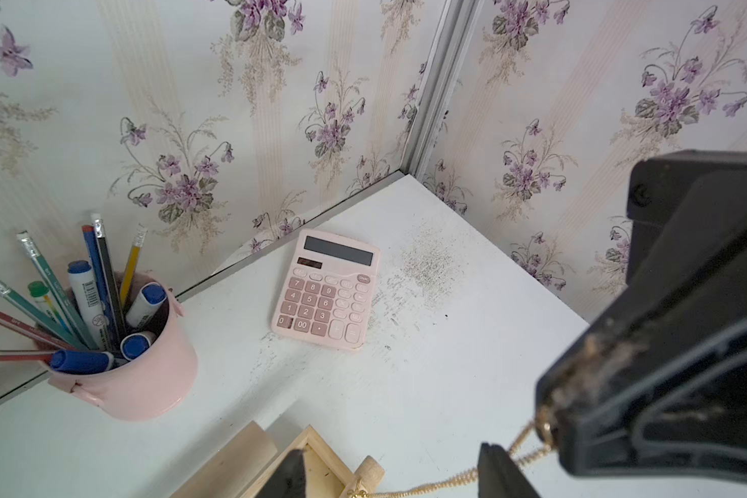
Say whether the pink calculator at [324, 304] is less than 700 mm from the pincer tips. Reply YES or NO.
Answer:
YES
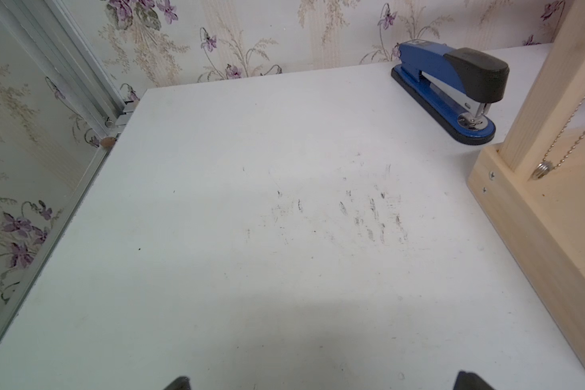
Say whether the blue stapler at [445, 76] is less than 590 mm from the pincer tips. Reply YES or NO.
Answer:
YES
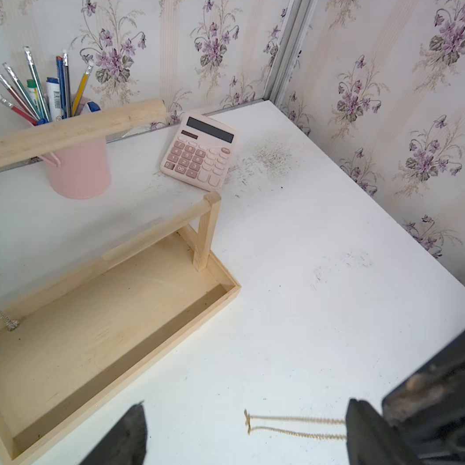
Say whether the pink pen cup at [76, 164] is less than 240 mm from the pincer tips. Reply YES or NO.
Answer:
NO
